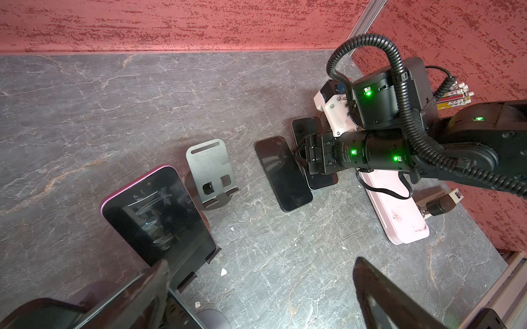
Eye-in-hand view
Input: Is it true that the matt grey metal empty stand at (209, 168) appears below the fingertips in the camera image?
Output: No.
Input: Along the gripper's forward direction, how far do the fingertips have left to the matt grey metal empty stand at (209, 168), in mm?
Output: 174 mm.
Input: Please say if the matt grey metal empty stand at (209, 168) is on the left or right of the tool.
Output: Left.
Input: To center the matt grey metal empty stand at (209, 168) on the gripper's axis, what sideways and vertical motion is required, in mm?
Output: 71 mm left, then 37 mm down.
